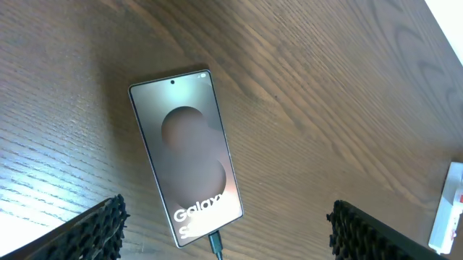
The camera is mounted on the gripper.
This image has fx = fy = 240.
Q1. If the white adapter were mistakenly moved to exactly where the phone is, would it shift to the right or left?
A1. left

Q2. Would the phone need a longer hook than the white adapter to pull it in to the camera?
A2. no

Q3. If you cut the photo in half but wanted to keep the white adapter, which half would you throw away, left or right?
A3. left

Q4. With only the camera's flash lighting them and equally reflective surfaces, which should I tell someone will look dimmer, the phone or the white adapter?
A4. the white adapter

